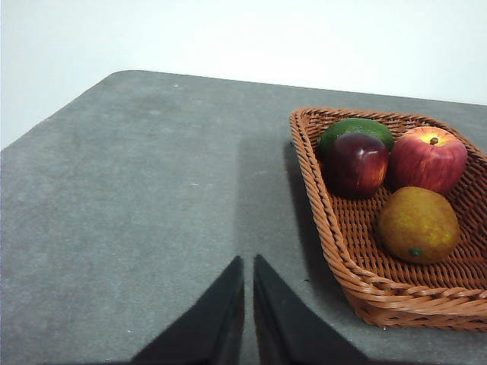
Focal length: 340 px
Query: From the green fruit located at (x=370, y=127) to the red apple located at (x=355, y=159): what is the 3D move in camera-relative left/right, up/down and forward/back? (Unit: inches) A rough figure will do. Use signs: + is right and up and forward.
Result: -1, -2, -2
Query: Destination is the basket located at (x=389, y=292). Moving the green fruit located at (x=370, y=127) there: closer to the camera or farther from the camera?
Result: closer
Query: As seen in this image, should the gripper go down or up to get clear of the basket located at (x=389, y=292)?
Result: up
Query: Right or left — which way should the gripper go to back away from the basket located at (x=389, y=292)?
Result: left
